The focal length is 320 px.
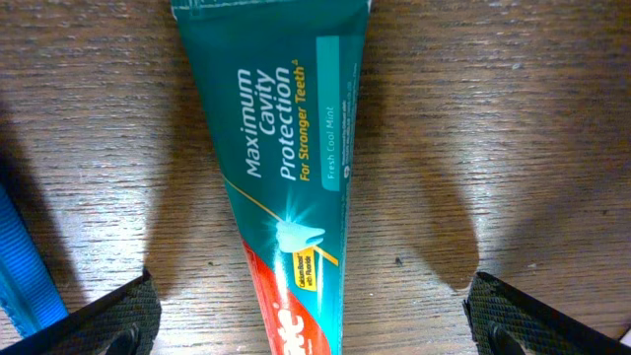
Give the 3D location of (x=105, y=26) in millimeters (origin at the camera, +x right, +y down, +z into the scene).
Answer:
(-40, -29, 60)

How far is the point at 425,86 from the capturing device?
6.7 centimetres

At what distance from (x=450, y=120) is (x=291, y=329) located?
0.061m

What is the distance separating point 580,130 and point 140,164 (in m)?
0.103

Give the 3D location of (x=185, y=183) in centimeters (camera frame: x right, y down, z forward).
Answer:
(-3.2, 0.1, 7.8)

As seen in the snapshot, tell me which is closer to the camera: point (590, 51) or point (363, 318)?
point (590, 51)

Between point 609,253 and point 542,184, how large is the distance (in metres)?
0.038

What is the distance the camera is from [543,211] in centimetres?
8.5

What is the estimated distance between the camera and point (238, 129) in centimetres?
5.9

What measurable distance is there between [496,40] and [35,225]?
0.119 m

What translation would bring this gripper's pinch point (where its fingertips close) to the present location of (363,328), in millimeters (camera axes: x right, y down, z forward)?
(17, 18, 15)

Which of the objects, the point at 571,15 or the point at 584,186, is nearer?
the point at 571,15

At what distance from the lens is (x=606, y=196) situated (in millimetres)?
83

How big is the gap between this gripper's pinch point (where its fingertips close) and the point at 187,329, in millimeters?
48

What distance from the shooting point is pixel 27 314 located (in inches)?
3.40

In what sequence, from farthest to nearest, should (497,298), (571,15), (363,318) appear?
(363,318) > (497,298) > (571,15)

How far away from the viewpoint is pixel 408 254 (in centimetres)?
9.2

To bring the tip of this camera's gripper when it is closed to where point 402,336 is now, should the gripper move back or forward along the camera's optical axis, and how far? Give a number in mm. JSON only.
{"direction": "forward", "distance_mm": 18}

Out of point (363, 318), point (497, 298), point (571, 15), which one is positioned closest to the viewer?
point (571, 15)

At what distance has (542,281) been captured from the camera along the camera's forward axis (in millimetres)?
100

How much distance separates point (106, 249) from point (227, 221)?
3.7cm

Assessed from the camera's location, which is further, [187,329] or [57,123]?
[187,329]

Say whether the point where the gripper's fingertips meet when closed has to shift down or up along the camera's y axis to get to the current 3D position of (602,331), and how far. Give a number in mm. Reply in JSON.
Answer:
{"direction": "down", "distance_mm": 21}

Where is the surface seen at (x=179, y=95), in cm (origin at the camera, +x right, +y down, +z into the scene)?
(-2.9, -1.7, 6.7)

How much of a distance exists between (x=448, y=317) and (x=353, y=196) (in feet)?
0.202

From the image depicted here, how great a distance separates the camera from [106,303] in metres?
0.075

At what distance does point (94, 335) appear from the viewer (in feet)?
0.224
